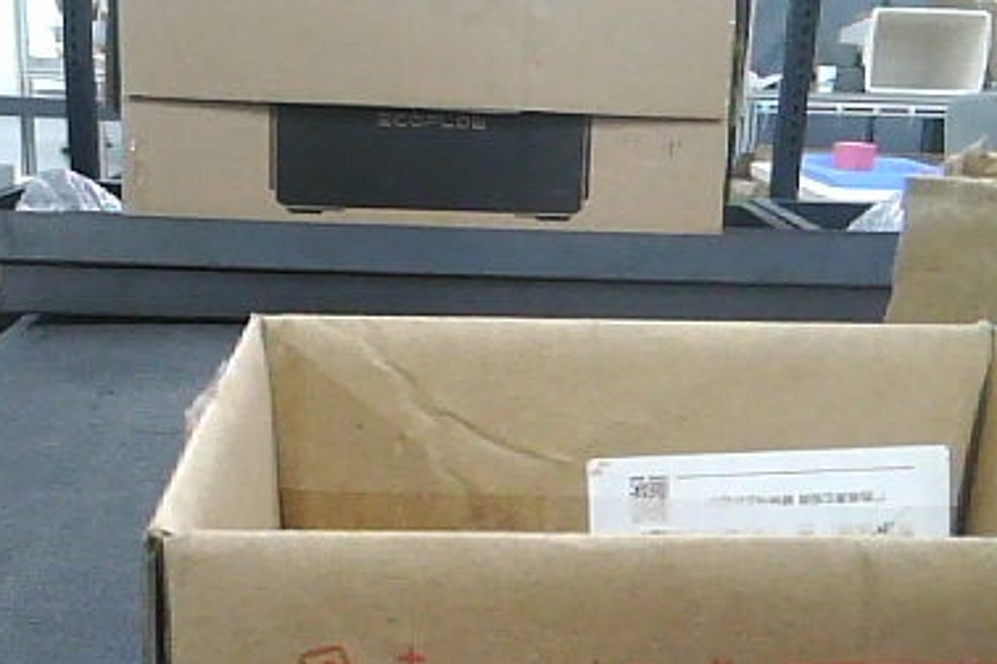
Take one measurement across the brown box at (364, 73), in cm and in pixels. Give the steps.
Physical span ≈ 47.5 cm
Edges: (123, 65), (727, 86)
Span in the image = √((727 − 123)² + (86 − 65)²) = 604 px
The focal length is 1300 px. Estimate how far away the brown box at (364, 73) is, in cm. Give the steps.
Distance = focal length × physical span / span in the image = 1300 × 47.5 / 604 = 102.2 cm
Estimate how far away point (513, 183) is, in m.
1.06
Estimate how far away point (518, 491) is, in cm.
37.0
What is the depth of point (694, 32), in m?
1.03
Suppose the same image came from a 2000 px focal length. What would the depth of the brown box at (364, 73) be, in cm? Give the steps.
Distance = focal length × physical span / span in the image = 2000 × 47.5 / 604 = 157.3 cm
